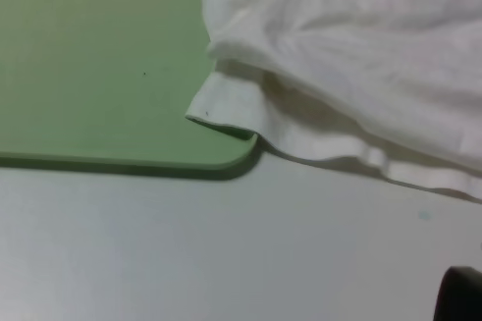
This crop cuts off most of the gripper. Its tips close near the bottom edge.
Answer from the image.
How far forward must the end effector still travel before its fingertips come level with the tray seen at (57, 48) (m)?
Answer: 0.349
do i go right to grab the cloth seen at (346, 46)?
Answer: Yes
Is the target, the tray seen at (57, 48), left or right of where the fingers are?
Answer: left
